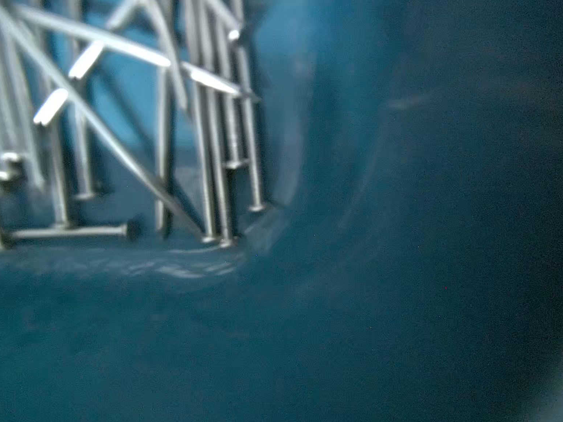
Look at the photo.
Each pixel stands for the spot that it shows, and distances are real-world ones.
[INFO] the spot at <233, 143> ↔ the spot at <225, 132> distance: 0.4 cm
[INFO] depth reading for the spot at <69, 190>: 7.0 cm
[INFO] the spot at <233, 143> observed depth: 6.8 cm
